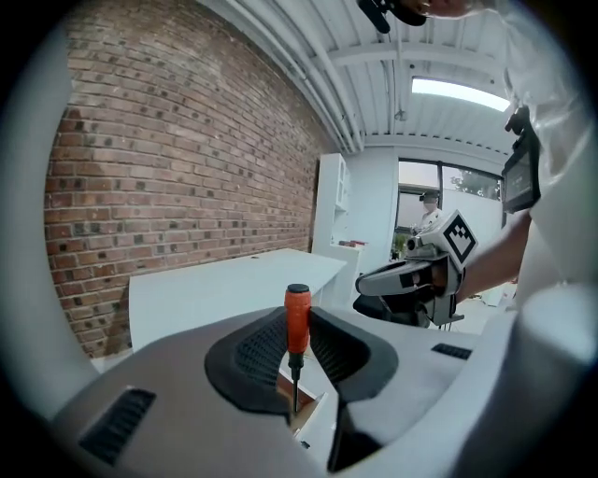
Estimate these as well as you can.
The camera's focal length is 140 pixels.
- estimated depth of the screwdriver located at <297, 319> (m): 0.10
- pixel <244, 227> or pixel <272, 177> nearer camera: pixel <244, 227>
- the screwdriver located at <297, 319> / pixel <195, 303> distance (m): 0.47
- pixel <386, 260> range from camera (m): 2.53
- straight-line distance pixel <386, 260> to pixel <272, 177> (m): 2.61
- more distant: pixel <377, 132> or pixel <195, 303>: pixel <377, 132>
